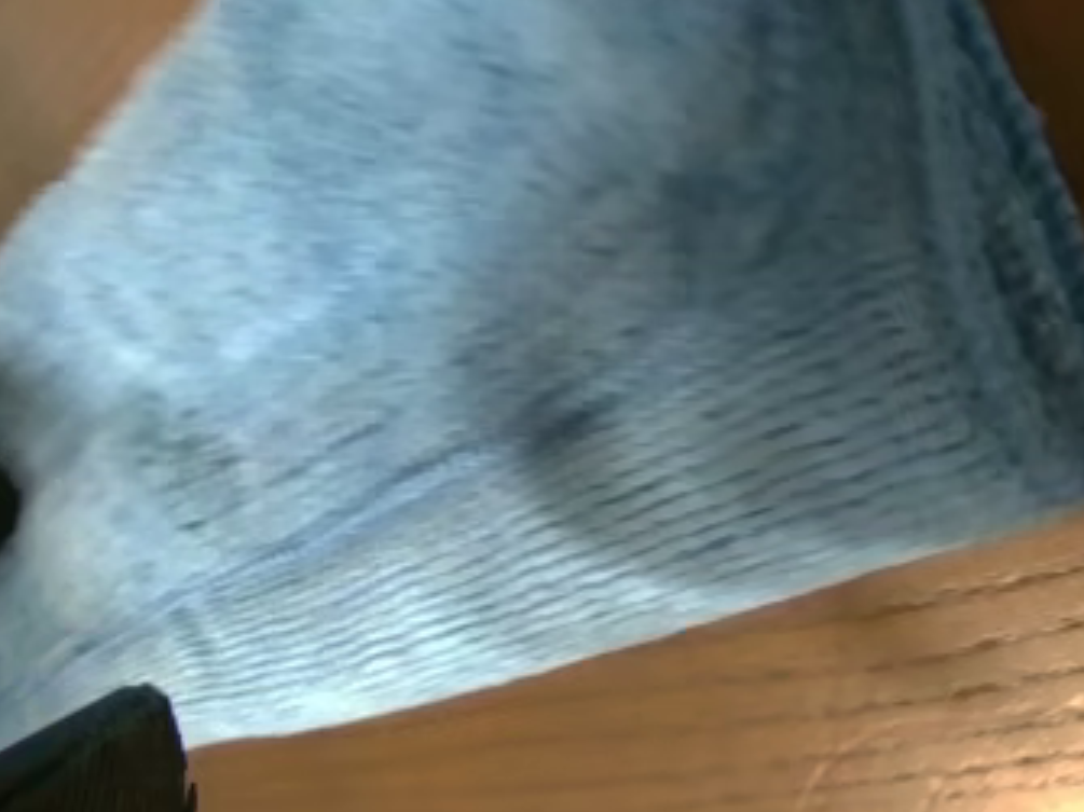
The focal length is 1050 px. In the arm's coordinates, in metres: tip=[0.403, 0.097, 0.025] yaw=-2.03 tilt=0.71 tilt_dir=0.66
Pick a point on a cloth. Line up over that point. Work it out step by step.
Cloth: pixel (538, 321)
Where the gripper would land: (863, 650)
Gap right in the image ≈ -0.045 m
Gap up in the image ≈ 0.037 m
Image right, in the arm's axes = (cos(yaw), sin(yaw)) = (cos(-2.03), sin(-2.03)) = (-0.443, -0.896)
Image up, in the arm's axes = (-sin(yaw), cos(yaw)) = (0.896, -0.443)
Move = gap right × image right + gap up × image up = -0.045 × (-0.443, -0.896) + 0.037 × (0.896, -0.443) = (0.053, 0.024) m
Target = tip + move = (0.403, 0.097) + (0.053, 0.024) = (0.456, 0.121) m
Length of the move = √(0.053² + 0.024²) = 0.058 m
Already lined up (within 0.02 m)? 0.058 ≥ 0.02, so no
